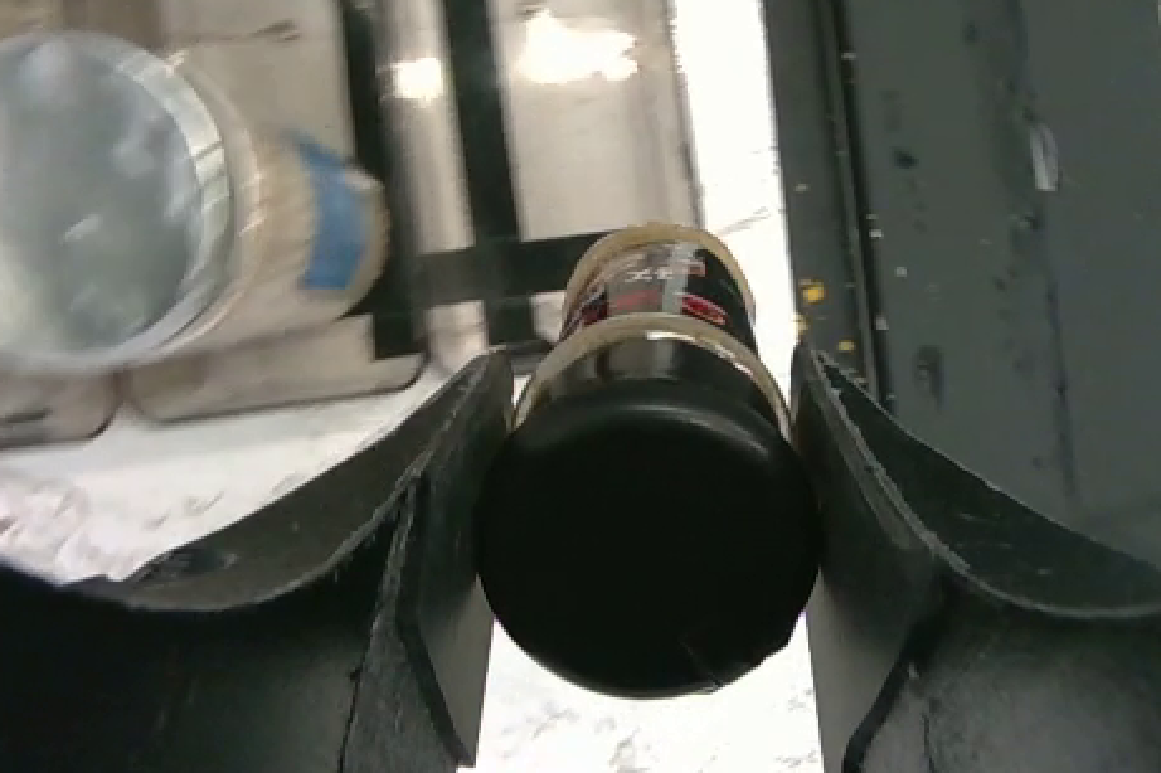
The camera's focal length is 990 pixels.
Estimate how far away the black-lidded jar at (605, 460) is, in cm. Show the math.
Physical size ≈ 3.6 cm
Endpoints: (494, 460), (802, 460)
Size in the image = 802 - 494 = 308 px
Distance = focal length · physical size / size in the image = 990 · 3.6 / 308 = 11.6 cm
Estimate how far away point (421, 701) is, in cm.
8.9
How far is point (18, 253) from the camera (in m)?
0.17
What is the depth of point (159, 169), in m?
0.17
